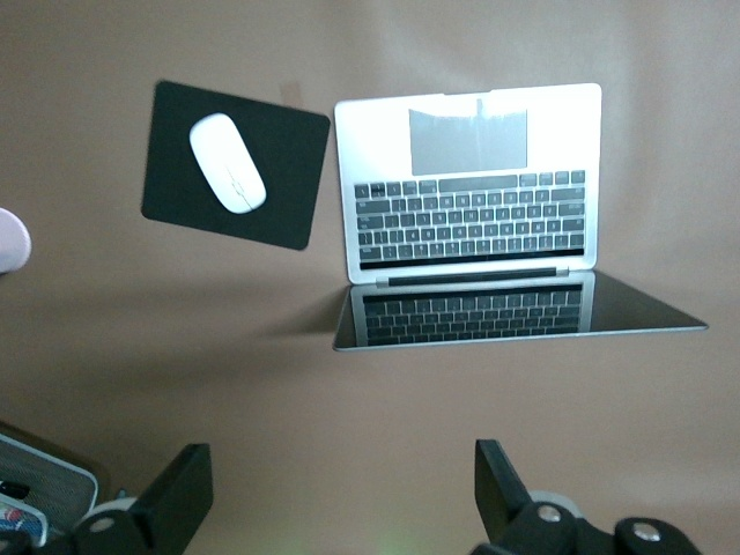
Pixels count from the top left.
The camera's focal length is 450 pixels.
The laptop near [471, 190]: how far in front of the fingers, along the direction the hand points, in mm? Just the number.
376
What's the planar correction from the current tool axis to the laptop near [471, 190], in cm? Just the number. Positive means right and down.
(12.4, -13.8)
